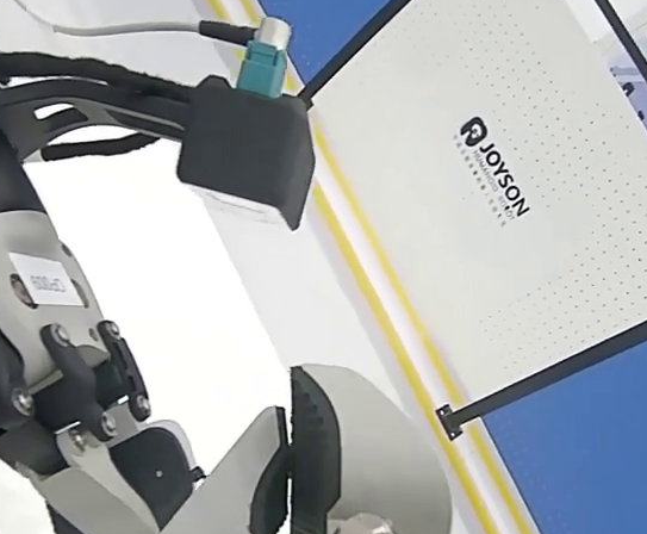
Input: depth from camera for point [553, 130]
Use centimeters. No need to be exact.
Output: ~190 centimeters
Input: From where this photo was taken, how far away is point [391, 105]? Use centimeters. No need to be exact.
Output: ~216 centimeters
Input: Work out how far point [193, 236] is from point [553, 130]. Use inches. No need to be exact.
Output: ~62 inches
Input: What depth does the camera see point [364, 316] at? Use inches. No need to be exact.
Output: ~81 inches
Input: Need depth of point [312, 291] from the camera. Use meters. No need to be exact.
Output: ~1.89 meters
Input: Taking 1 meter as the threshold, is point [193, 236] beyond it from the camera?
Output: no
